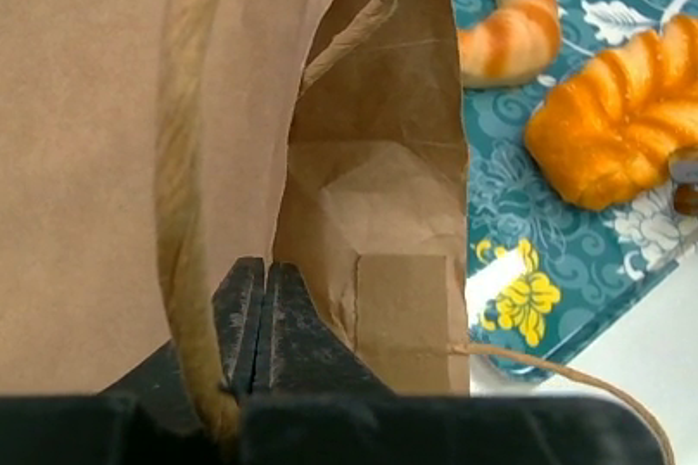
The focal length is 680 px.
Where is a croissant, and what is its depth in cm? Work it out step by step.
Location: (660, 94)
Opposite edges: (626, 44), (690, 145)
Apparent size = √((690 - 626)² + (145 - 44)²) = 120 px
Physical size ≈ 7.7 cm
Depth = focal length × physical size / apparent size = 680 × 7.7 / 120 = 43.6 cm
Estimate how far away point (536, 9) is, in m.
0.439
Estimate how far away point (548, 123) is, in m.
0.408
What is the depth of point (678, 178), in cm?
42.6
